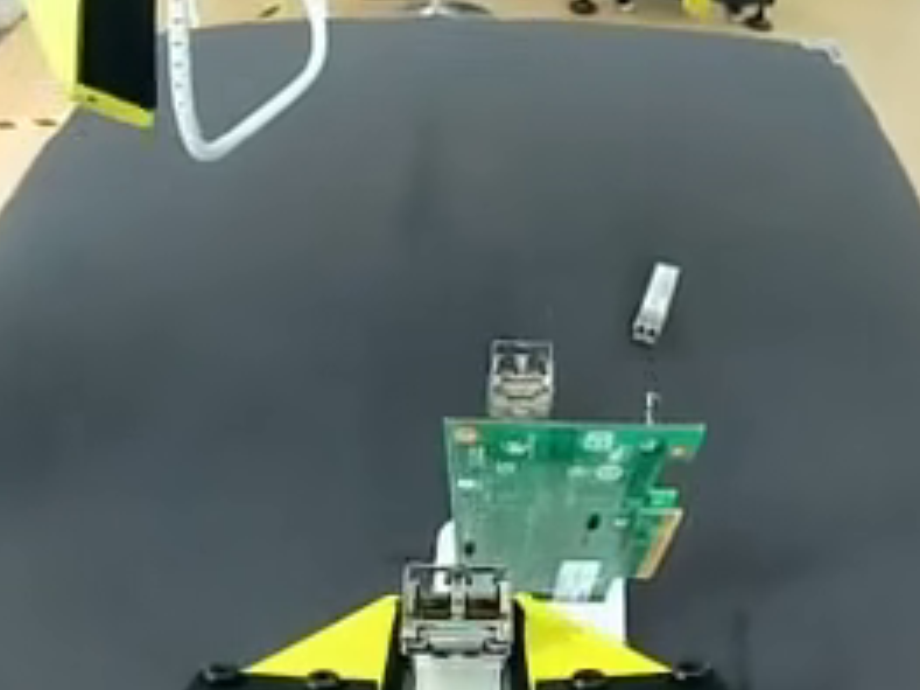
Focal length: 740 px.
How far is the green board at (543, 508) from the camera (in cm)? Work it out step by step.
Real span ≈ 6.8 cm
Endpoints: (450, 506), (681, 513)
Apparent span = √((681 - 450)² + (513 - 506)²) = 231 px
Distance from the camera = focal length × real span / apparent span = 740 × 6.8 / 231 = 21.8 cm
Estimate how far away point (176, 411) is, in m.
0.359
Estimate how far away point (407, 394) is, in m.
0.368
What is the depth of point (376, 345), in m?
0.388
